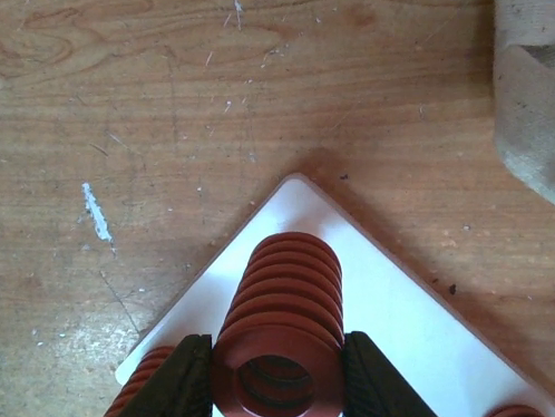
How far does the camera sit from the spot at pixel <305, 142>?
17 cm
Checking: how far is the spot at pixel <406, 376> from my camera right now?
18 cm
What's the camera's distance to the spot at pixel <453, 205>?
17 cm
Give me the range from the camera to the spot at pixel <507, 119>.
14 cm
